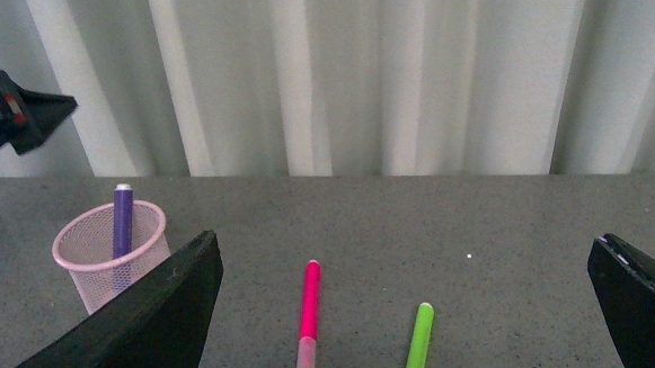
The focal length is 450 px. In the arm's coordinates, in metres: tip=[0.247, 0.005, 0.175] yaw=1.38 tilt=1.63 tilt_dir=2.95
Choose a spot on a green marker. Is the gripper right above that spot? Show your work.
Green marker: at (424, 317)
Going straight down, the gripper lands: below the picture
Gap right in the picture ≈ 0.042 m
Gap up in the picture ≈ 0.219 m
Picture right, in the arm's axes = (cos(yaw), sin(yaw)) = (cos(1.38), sin(1.38)) = (0.190, 0.982)
Picture up, in the arm's axes = (-sin(yaw), cos(yaw)) = (-0.982, 0.190)
Move = gap right × picture right + gap up × picture up = 0.042 × (0.190, 0.982) + 0.219 × (-0.982, 0.190) = (-0.207, 0.083) m
New position = tip + move = (0.247, 0.005) + (-0.207, 0.083) = (0.040, 0.088) m
Length of the move = √((-0.207)² + 0.083²) = 0.223 m
Lined up (within 0.02 m)? 0.223 ≥ 0.02, so no
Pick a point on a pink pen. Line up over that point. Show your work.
Pink pen: at (311, 287)
Going straight down, the gripper lands: below the picture
Gap right in the picture ≈ -0.066 m
Gap up in the picture ≈ 0.256 m
Picture right, in the arm's axes = (cos(yaw), sin(yaw)) = (cos(1.38), sin(1.38)) = (0.190, 0.982)
Picture up, in the arm's axes = (-sin(yaw), cos(yaw)) = (-0.982, 0.190)
Move = gap right × picture right + gap up × picture up = -0.066 × (0.190, 0.982) + 0.256 × (-0.982, 0.190) = (-0.264, -0.016) m
New position = tip + move = (0.247, 0.005) + (-0.264, -0.016) = (-0.017, -0.011) m
Length of the move = √((-0.264)² + (-0.016)²) = 0.264 m
Lined up before moving (within 0.02 m)? 0.264 ≥ 0.02, so no
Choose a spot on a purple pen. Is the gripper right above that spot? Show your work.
Purple pen: at (124, 191)
Going straight down, the gripper lands: below the picture
Gap right in the picture ≈ -0.238 m
Gap up in the picture ≈ 0.278 m
Picture right, in the arm's axes = (cos(yaw), sin(yaw)) = (cos(1.38), sin(1.38)) = (0.190, 0.982)
Picture up, in the arm's axes = (-sin(yaw), cos(yaw)) = (-0.982, 0.190)
Move = gap right × picture right + gap up × picture up = -0.238 × (0.190, 0.982) + 0.278 × (-0.982, 0.190) = (-0.318, -0.181) m
New position = tip + move = (0.247, 0.005) + (-0.318, -0.181) = (-0.071, -0.176) m
Length of the move = √((-0.318)² + (-0.181)²) = 0.366 m
Lined up (within 0.02 m)? 0.366 ≥ 0.02, so no
